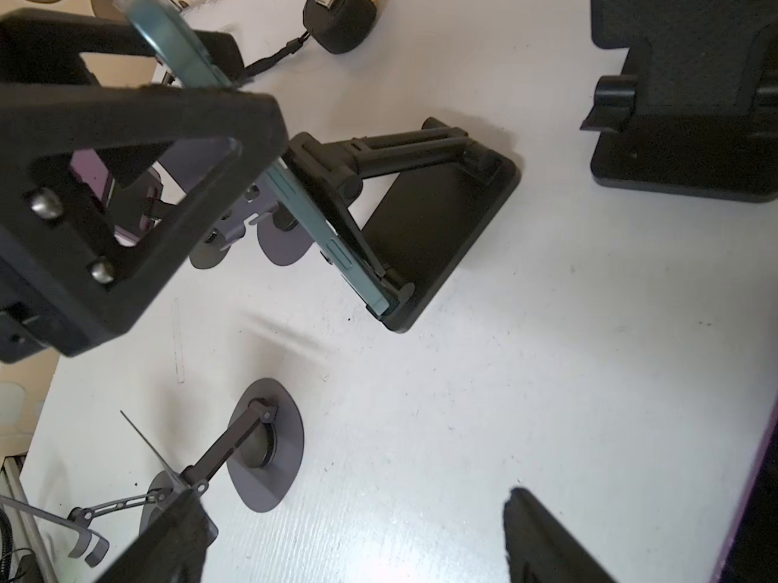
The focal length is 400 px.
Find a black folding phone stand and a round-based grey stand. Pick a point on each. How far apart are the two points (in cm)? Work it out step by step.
Black folding phone stand: pixel (454, 184), depth: about 24.2 cm
Round-based grey stand: pixel (263, 484), depth: about 28.9 cm
Offset across the image: about 23.0 cm
Depth offset = 28.9 - 24.2 = 4.7 cm
Straight-line distance = sqrt(offset across the image^2 + depth offset^2) = sqrt(23.0^2 + 4.7^2) = 23.5 cm
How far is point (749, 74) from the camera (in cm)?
13.8
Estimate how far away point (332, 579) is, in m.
0.238
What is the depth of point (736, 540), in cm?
13.8
